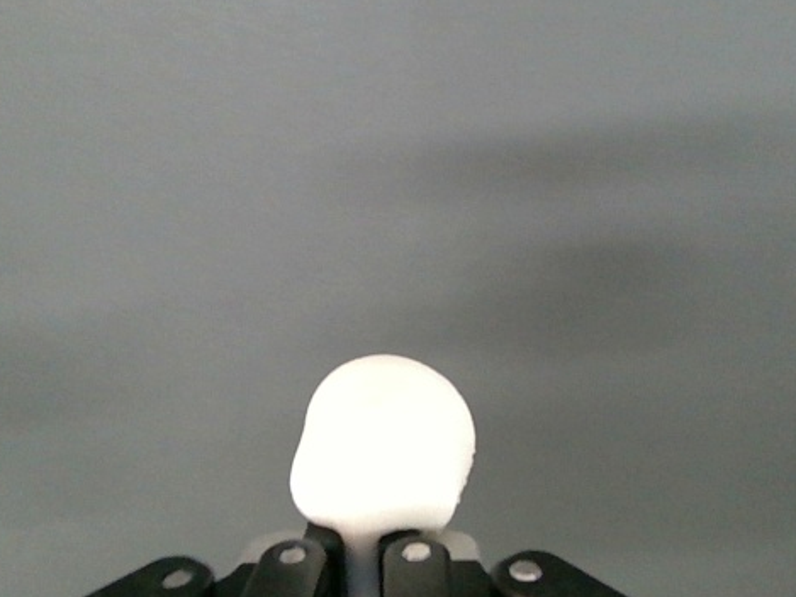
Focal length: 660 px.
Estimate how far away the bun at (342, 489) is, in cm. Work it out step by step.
Real span ≈ 3.0 cm
Opposite edges: (292, 464), (424, 530)
Span in the image = √((424 - 292)² + (530 - 464)²) = 148 px
Distance = focal length × real span / span in the image = 660 × 3.0 / 148 = 13.4 cm
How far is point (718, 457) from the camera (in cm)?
44.1
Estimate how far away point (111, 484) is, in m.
0.432
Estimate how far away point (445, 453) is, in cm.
13.9
